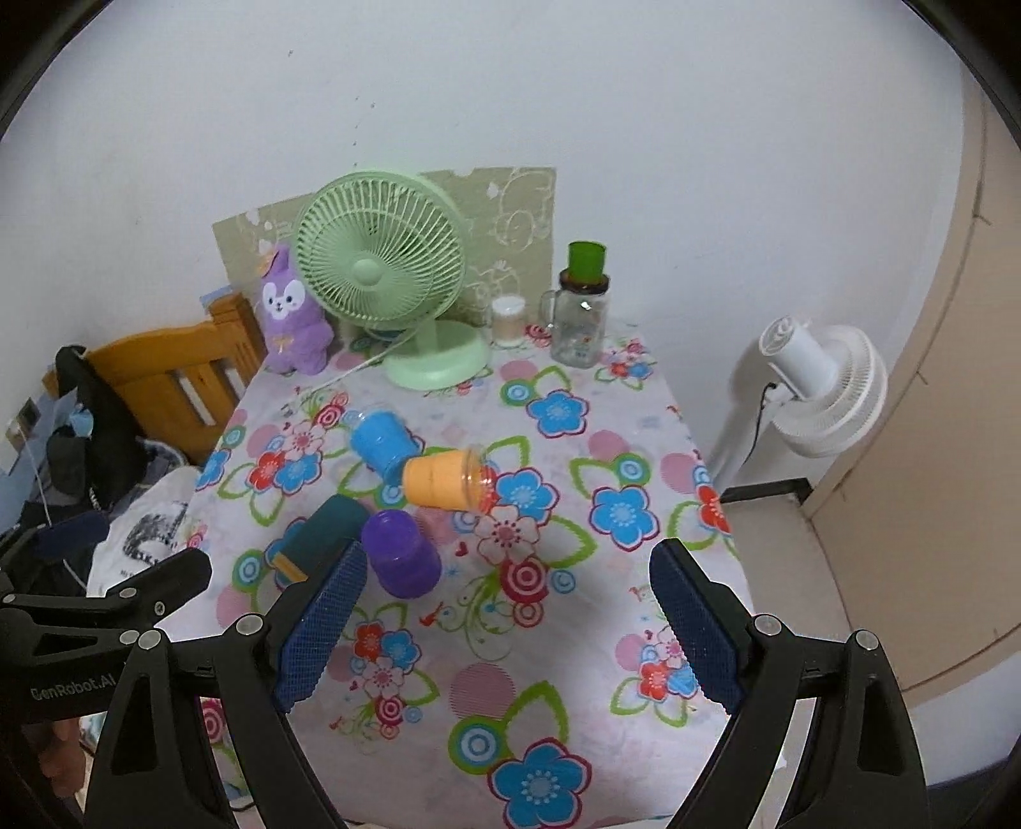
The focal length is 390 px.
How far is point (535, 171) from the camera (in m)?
0.504
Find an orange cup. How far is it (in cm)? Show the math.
Location: (455, 479)
Opposite edges: (448, 451), (448, 509)
Size in pixels = 509 - 451 = 58 px
Actual size ≈ 6.1 cm
Distance from the camera = focal length * actual size / size in pixels = 390 * 6.1 / 58 = 41.0 cm
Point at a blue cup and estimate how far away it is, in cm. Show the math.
Location: (381, 439)
Opposite edges: (365, 461), (404, 426)
Size in pixels = sqrt((404 - 365)^2 + (461 - 426)^2) = 52 px
Actual size ≈ 6.2 cm
Distance from the camera = focal length * actual size / size in pixels = 390 * 6.2 / 52 = 46.5 cm
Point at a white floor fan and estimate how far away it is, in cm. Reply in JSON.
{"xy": [827, 401], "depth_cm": 55.6}
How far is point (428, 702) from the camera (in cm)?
29.2
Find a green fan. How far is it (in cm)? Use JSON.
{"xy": [377, 245], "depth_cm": 37.4}
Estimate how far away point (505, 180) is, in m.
0.514
